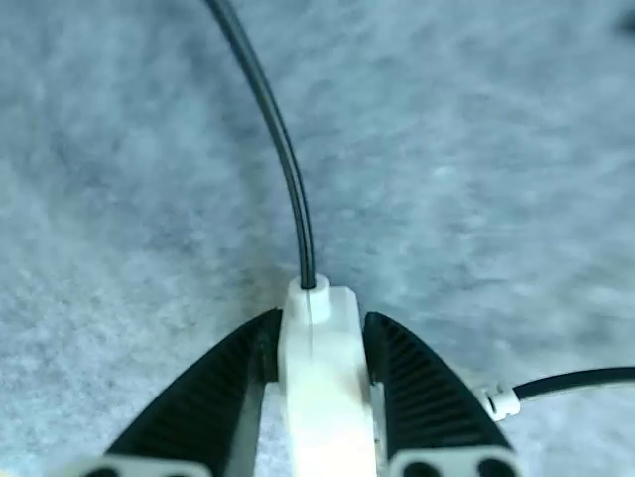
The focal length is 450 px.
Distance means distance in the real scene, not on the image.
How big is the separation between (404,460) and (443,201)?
5.9 cm

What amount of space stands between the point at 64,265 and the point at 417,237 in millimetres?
96

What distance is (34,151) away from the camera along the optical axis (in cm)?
10.8

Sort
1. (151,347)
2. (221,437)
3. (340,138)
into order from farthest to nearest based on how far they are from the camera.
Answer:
1. (151,347)
2. (340,138)
3. (221,437)

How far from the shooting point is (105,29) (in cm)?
9.3

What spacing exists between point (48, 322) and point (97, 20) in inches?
3.61

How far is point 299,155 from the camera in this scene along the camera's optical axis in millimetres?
105

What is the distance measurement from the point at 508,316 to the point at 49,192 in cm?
12.4

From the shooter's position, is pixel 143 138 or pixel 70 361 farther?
pixel 70 361

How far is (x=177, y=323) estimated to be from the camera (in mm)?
130

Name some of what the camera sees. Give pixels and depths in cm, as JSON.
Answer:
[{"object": "white plug", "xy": [318, 388], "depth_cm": 10.5}, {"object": "desk", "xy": [495, 149], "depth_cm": 10.0}]

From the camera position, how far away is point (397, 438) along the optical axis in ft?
0.27

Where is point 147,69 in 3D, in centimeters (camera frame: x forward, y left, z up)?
(9.7, 3.9, 3.6)

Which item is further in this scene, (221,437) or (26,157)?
(26,157)

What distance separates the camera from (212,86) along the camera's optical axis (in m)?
0.10

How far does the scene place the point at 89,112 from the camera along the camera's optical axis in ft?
0.33

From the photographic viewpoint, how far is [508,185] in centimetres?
10.4

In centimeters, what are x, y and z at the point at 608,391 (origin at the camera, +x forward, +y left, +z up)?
(13.2, -8.2, -4.5)
